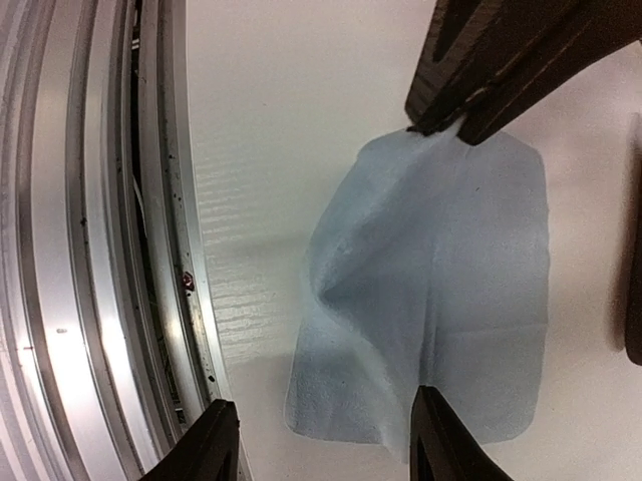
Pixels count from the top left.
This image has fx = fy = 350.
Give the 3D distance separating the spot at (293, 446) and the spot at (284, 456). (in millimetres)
6
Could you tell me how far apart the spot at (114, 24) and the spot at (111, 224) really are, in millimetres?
101
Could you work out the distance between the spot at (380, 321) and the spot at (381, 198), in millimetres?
47
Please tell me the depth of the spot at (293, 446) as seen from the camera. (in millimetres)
122
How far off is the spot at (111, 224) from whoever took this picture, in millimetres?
115
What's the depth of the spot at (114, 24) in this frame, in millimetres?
125
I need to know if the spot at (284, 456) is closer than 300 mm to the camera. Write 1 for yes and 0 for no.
1
